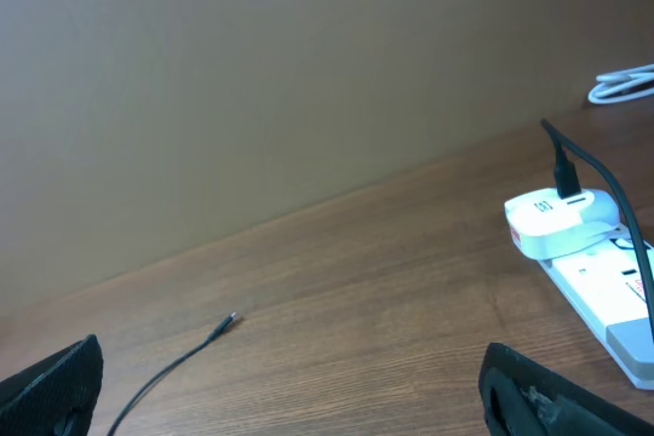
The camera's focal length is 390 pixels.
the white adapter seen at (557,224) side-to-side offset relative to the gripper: Right: 8 in.
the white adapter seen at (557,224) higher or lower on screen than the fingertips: Higher.
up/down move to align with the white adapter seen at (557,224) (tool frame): Down: 2 in.
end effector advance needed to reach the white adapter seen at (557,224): 7 in.
